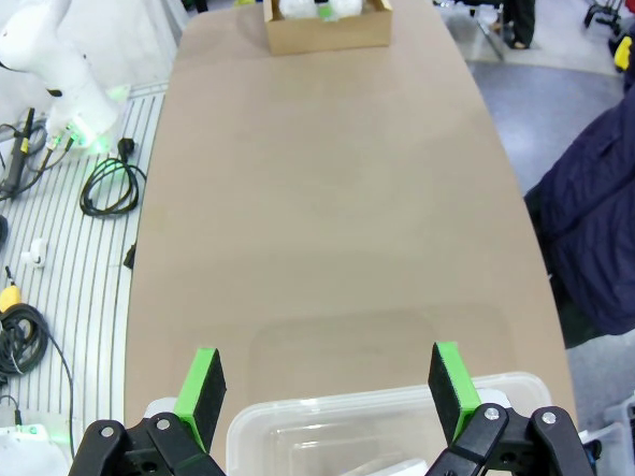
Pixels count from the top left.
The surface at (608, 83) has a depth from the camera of 196 centimetres.
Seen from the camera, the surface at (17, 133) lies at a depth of 80 centimetres.
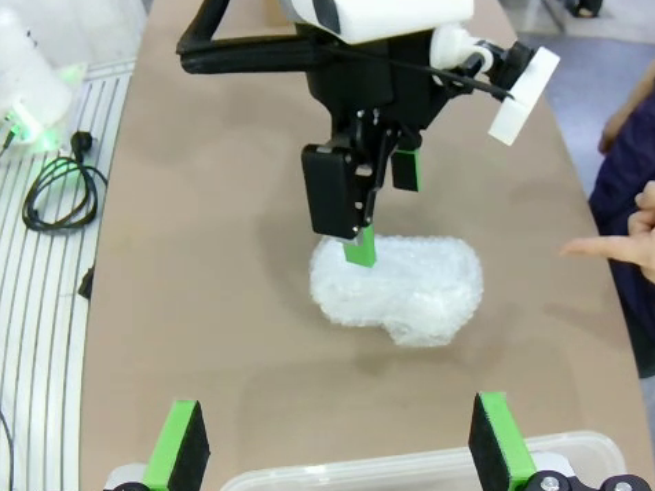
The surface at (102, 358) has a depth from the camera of 50 centimetres.
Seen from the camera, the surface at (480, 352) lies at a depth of 48 centimetres.
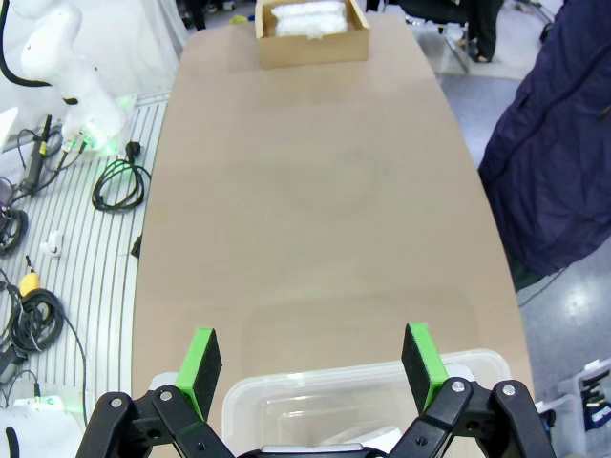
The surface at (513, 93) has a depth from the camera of 192 centimetres.
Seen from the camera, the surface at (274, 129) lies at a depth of 64 centimetres.
